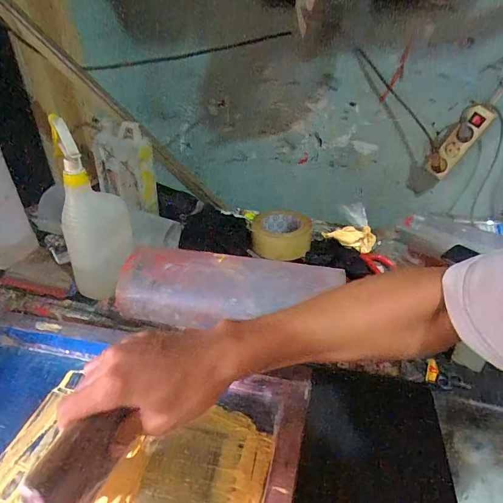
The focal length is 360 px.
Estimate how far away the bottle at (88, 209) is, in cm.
52.7
